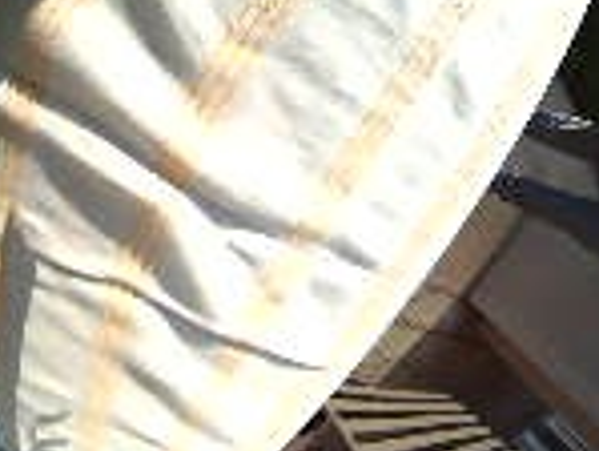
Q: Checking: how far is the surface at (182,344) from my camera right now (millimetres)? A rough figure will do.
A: about 150 mm
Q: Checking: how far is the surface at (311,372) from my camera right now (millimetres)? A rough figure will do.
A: about 190 mm
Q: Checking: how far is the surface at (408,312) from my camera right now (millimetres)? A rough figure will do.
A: about 1353 mm
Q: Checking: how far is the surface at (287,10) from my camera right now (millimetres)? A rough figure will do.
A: about 93 mm
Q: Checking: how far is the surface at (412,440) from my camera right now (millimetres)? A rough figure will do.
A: about 349 mm
